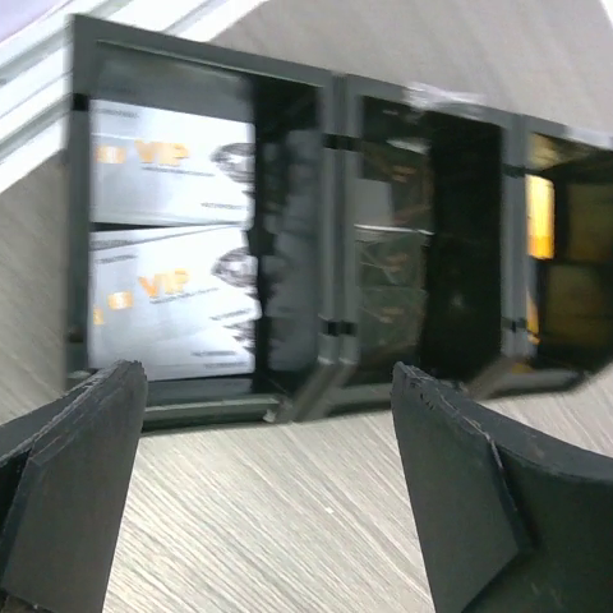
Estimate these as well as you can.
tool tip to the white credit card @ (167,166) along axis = 14.4 cm.
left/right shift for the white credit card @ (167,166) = 5.3 cm to the left.
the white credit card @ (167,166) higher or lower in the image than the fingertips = Higher.
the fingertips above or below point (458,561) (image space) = Above.
